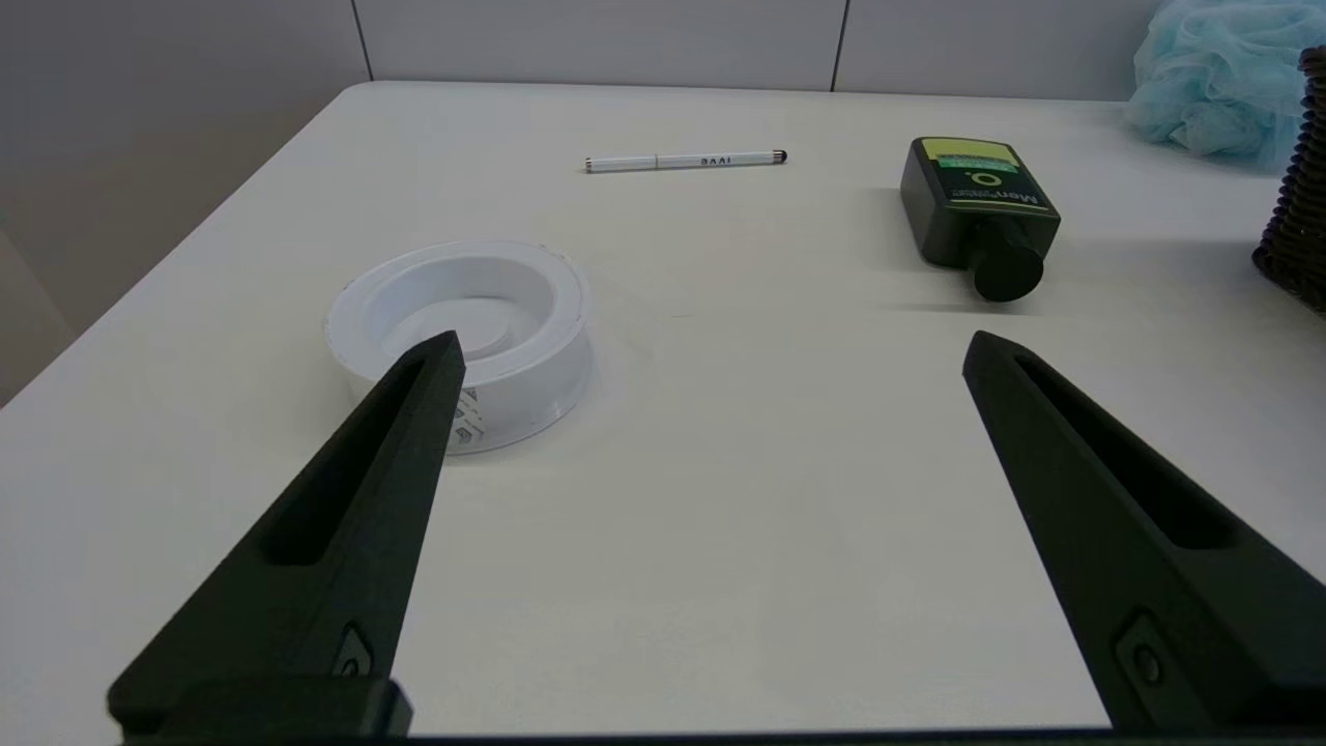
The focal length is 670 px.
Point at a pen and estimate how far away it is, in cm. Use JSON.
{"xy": [656, 162], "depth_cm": 45.0}
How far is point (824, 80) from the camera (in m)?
0.574
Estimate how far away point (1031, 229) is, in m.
0.345
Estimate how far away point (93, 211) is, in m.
0.636
